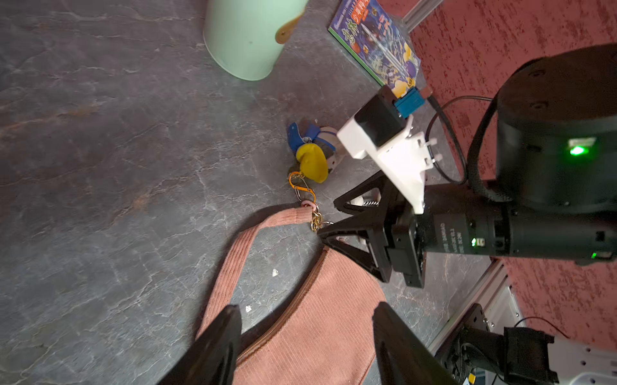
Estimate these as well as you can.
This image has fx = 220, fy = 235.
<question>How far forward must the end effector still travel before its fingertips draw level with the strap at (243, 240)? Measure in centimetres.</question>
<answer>13.7</answer>
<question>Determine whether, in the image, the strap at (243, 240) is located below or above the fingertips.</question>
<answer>Above</answer>
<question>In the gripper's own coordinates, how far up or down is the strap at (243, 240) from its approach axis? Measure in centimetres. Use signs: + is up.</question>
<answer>-7.2</answer>
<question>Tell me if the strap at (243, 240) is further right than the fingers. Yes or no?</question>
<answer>No</answer>
